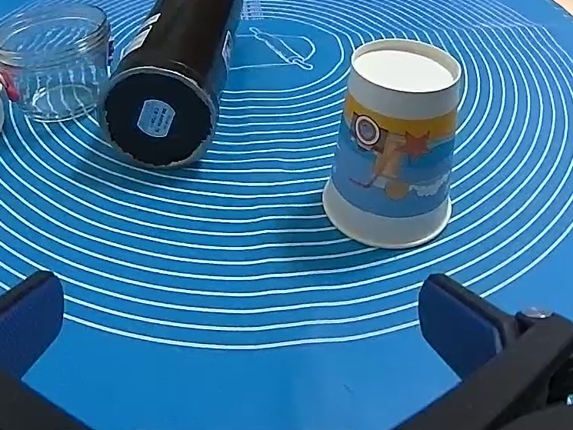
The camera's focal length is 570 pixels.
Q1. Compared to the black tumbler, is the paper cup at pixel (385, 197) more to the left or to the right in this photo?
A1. right

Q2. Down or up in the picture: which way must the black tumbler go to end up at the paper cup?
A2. down

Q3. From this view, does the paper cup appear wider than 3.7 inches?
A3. no

